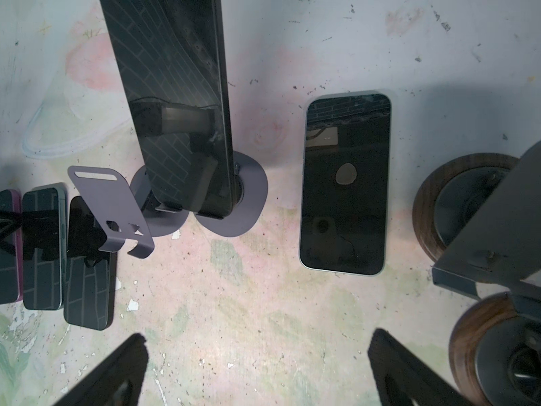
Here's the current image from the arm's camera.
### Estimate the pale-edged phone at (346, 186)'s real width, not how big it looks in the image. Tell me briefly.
Around 70 mm, I'd say.

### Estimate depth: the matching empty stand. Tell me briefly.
The camera is 202 mm from the matching empty stand.

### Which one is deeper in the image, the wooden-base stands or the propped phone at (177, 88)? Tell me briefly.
the wooden-base stands

